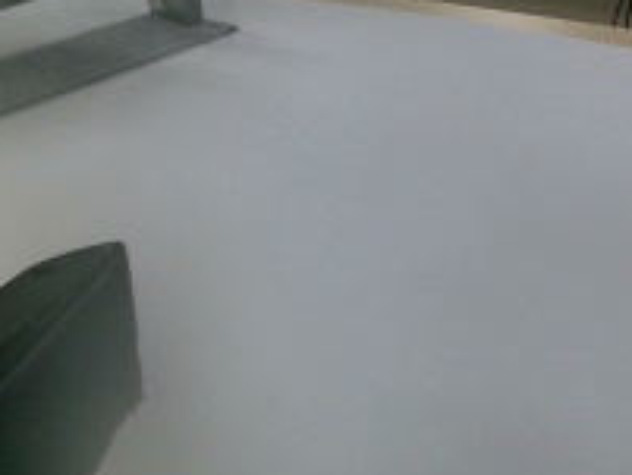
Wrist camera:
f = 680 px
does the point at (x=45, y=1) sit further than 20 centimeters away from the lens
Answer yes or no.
Yes

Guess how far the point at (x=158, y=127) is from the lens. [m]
About 0.376 meters

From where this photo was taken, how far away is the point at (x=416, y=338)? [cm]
About 22.0 centimeters

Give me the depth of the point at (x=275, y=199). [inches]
About 11.9 inches

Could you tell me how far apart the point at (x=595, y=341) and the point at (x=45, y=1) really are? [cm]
About 34.9 centimeters

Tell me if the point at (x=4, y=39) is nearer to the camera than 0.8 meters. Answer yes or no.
Yes

